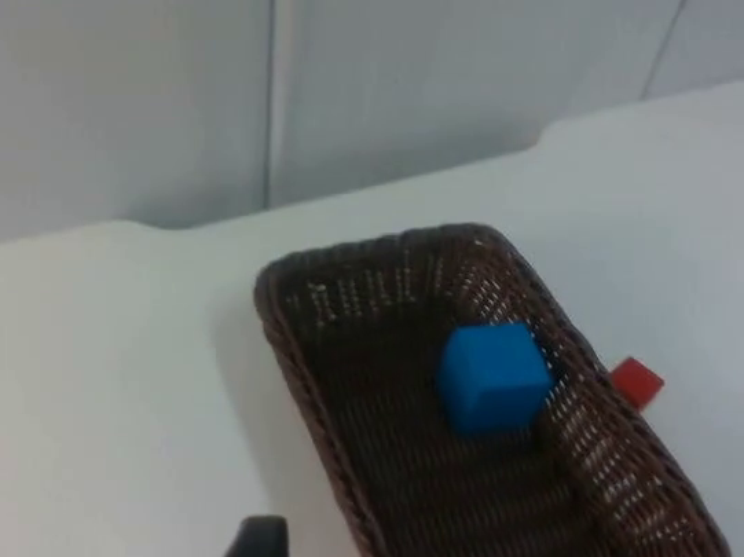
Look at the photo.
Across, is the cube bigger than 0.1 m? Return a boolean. False
